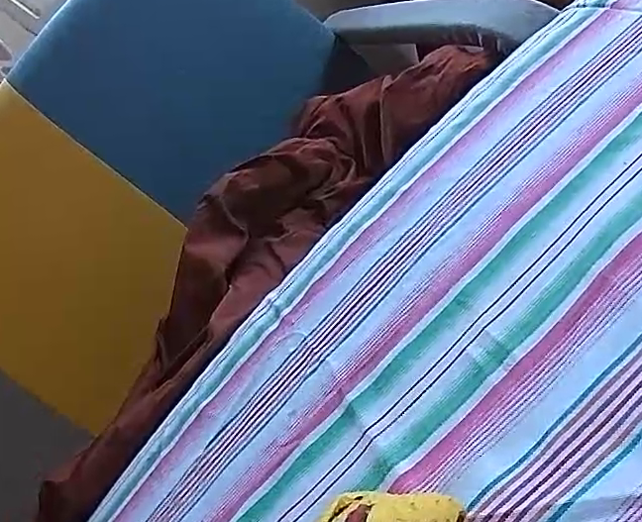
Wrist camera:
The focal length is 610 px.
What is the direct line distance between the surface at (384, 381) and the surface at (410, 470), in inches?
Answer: roughly 2.3in
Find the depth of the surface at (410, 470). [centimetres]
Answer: roughly 25.2cm
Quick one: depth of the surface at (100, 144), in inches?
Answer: roughly 34.9in
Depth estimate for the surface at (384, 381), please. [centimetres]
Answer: roughly 30.3cm
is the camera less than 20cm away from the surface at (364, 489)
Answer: no
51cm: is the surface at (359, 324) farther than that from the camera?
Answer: no
